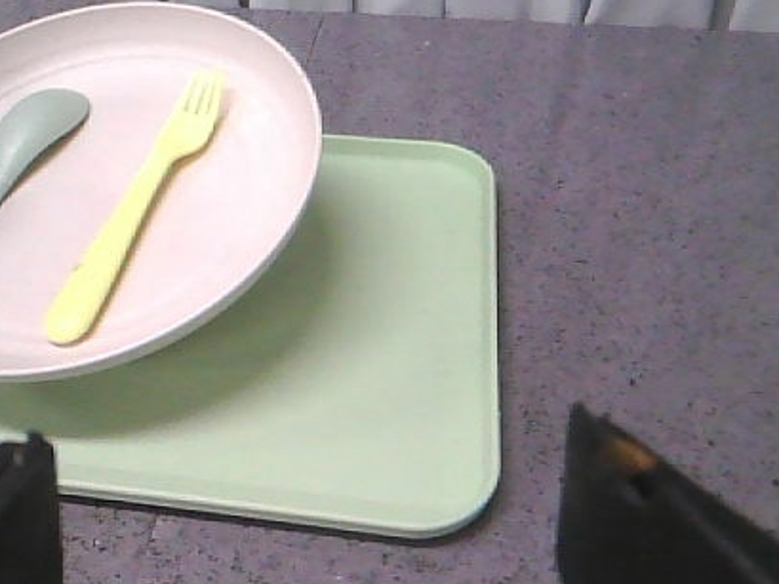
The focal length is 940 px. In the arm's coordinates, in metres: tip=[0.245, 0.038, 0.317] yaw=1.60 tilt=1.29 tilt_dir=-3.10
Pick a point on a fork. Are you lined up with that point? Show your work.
Fork: at (136, 215)
Spot straight below the gripper: below the picture
Gap right in the picture: about -0.084 m
Gap up in the picture: about 0.289 m
Picture right, in the arm's axes = (cos(yaw), sin(yaw)) = (cos(1.60), sin(1.60)) = (-0.029, 1.000)
Picture up, in the arm's axes = (-sin(yaw), cos(yaw)) = (-1.000, -0.029)
Move = gap right * picture right + gap up * picture up = -0.084 * (-0.029, 1.000) + 0.289 * (-1.000, -0.029) = (-0.287, -0.092) m
Goal = tip + move = (0.245, 0.038) + (-0.287, -0.092) = (-0.042, -0.054) m
Distance to move = sqrt((-0.287)^2 + (-0.092)^2) = 0.301 m
Lined up (within 0.02 m)? 0.301 >= 0.02, so no
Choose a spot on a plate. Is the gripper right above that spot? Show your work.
Plate: at (237, 134)
Spot straight below the gripper: below the picture
Gap right in the picture: about -0.035 m
Gap up in the picture: about 0.325 m
Picture right, in the arm's axes = (cos(yaw), sin(yaw)) = (cos(1.60), sin(1.60)) = (-0.029, 1.000)
Picture up, in the arm's axes = (-sin(yaw), cos(yaw)) = (-1.000, -0.029)
Move = gap right * picture right + gap up * picture up = -0.035 * (-0.029, 1.000) + 0.325 * (-1.000, -0.029) = (-0.324, -0.044) m
Goal = tip + move = (0.245, 0.038) + (-0.324, -0.044) = (-0.079, -0.006) m
Distance to move = sqrt((-0.324)^2 + (-0.044)^2) = 0.327 m
Lined up (within 0.02 m)? 0.327 >= 0.02, so no
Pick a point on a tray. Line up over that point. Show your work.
Tray: at (387, 383)
Spot straight below the gripper: below the picture
Gap right in the picture: about 0.029 m
Gap up in the picture: about 0.218 m
Picture right, in the arm's axes = (cos(yaw), sin(yaw)) = (cos(1.60), sin(1.60)) = (-0.029, 1.000)
Picture up, in the arm's axes = (-sin(yaw), cos(yaw)) = (-1.000, -0.029)
Move = gap right * picture right + gap up * picture up = 0.029 * (-0.029, 1.000) + 0.218 * (-1.000, -0.029) = (-0.219, 0.023) m
Goal = tip + move = (0.245, 0.038) + (-0.219, 0.023) = (0.026, 0.061) m
Distance to move = sqrt((-0.219)^2 + 0.023^2) = 0.220 m
Lined up already (within 0.02 m)? 0.220 >= 0.02, so no
